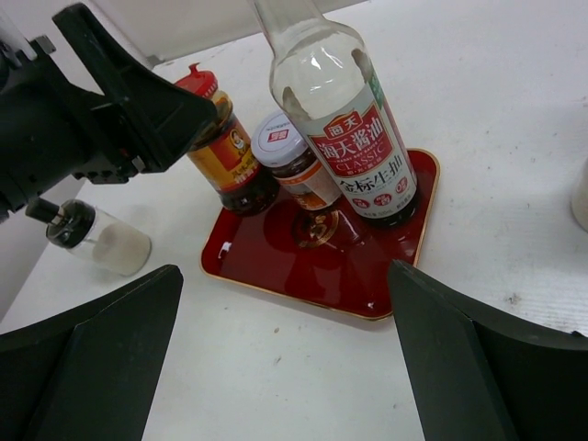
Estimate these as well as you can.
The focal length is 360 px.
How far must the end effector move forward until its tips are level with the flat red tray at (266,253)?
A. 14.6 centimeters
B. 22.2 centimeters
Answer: A. 14.6 centimeters
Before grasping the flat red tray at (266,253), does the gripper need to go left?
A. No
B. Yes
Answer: B. Yes
